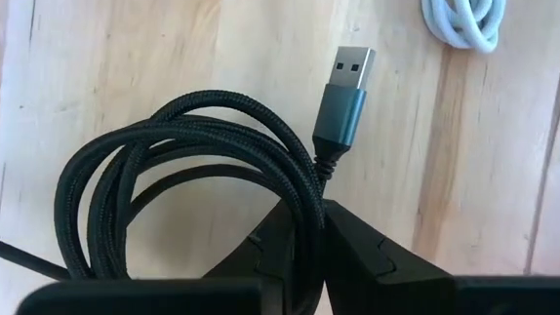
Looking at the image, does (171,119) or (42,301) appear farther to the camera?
(171,119)

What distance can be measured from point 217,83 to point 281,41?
31 mm

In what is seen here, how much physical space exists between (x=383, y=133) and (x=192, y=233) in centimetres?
8.7

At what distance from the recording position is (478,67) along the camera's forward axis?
119 mm

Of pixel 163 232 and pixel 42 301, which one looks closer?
pixel 42 301

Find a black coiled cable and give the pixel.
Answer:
(197, 173)

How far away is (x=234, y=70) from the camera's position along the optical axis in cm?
12.8

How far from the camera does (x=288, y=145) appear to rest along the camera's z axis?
0.308ft

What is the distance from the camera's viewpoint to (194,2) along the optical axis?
129 millimetres

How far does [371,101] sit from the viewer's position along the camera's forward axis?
0.123 meters

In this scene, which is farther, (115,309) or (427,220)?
(427,220)

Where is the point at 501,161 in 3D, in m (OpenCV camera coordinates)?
(0.085, 0.002, 0.120)

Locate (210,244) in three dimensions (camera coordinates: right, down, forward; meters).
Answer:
(-0.029, 0.036, 0.131)

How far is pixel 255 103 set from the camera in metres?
0.095

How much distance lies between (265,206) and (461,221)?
0.077m

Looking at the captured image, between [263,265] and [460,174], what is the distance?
0.313ft

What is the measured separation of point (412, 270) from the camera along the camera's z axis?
59 millimetres

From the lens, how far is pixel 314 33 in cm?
12.5
